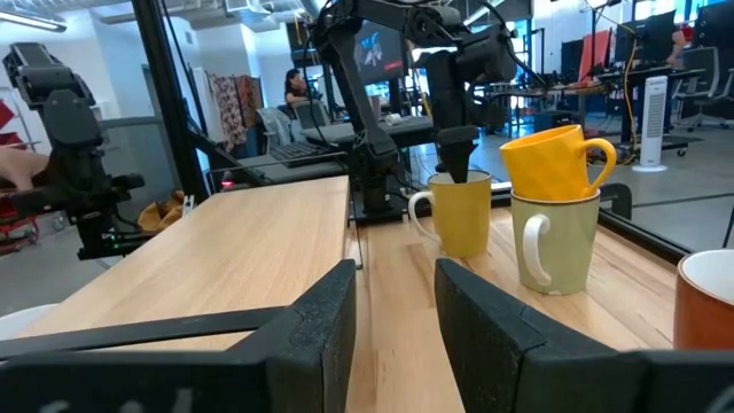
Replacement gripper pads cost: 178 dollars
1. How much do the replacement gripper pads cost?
The replacement gripper pads cost 178 dollars.
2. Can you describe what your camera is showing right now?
Black gripper fingers point toward a wooden tabletop holding several colorful mugs, with robot arms nearby and a busy workspace with desks and screens behind.
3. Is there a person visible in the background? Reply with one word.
Yes
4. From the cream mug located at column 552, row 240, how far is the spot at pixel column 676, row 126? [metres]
5.57
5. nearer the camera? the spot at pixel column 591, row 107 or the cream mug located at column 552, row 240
cream mug located at column 552, row 240
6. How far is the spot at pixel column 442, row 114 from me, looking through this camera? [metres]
0.56
